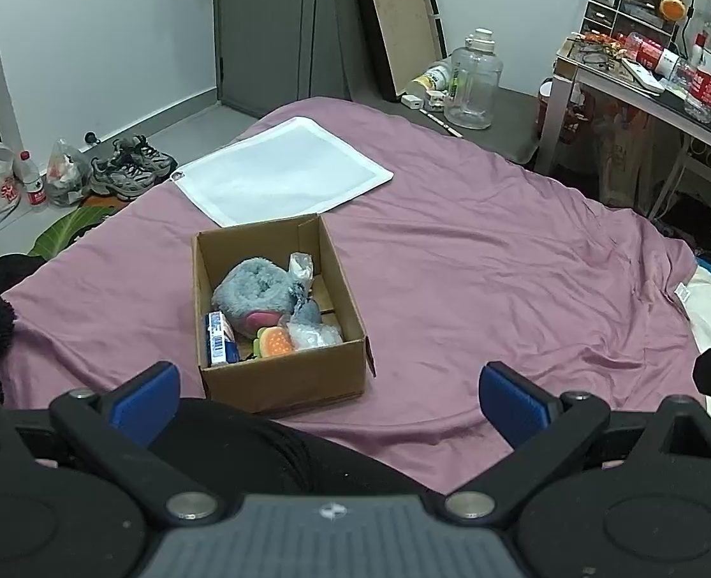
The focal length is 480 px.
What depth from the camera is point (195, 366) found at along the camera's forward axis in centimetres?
49.4

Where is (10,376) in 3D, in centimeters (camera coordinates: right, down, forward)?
(-40.9, 11.3, 45.2)

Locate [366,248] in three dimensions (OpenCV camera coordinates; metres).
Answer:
(0.016, -0.054, 0.640)

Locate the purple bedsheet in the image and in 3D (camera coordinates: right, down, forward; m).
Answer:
[496,275], at (0.190, -0.017, 0.622)

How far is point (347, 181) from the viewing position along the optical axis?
2.438 feet

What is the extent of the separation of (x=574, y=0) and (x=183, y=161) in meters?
1.340

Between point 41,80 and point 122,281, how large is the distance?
1083 millimetres

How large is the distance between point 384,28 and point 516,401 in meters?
1.079

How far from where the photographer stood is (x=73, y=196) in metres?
1.298

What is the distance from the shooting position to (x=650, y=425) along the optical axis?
7.8 centimetres

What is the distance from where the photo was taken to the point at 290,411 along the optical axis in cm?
45.9

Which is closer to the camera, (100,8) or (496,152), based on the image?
(496,152)

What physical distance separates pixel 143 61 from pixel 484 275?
58.35 inches

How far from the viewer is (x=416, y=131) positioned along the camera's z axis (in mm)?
874

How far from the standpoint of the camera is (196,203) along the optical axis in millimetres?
680

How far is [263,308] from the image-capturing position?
483 mm

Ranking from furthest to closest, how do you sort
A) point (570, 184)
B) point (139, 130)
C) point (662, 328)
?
point (139, 130) → point (570, 184) → point (662, 328)

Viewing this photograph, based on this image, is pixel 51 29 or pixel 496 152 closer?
pixel 496 152
